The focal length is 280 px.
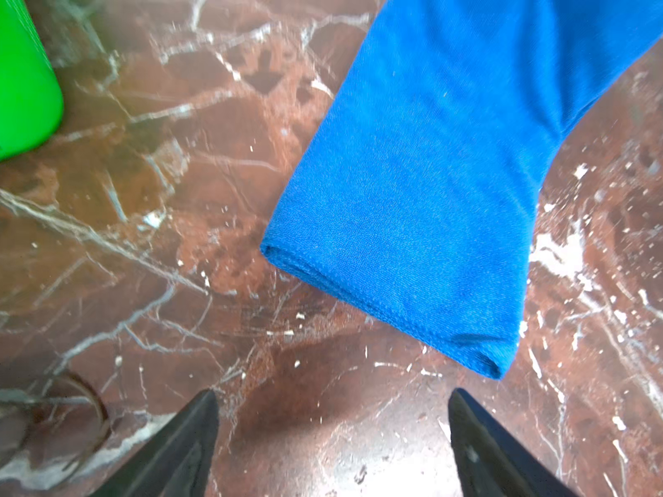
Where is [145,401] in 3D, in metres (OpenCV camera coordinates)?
(-0.101, 0.078, 0.152)

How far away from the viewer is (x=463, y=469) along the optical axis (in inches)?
3.29

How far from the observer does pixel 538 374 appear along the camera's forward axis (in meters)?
0.182

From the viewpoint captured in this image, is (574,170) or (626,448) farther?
(574,170)

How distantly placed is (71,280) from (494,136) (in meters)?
0.295

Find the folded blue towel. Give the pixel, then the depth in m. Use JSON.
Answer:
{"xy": [432, 194], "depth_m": 0.190}

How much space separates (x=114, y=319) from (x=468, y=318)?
0.209 meters

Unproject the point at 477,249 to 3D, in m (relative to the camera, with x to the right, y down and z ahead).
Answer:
(0.097, 0.000, 0.186)

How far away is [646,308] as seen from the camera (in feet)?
0.675

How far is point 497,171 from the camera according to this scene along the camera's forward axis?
204 mm

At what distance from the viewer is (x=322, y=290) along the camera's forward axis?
0.180m

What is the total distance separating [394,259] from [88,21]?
28.4 cm

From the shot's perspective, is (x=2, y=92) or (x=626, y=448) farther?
(x=626, y=448)

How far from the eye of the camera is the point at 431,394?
17.1 cm

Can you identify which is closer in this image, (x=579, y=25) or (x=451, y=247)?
(x=451, y=247)

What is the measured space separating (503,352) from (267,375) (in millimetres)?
138

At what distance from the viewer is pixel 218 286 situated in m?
0.173

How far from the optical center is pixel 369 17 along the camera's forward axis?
9.85 inches
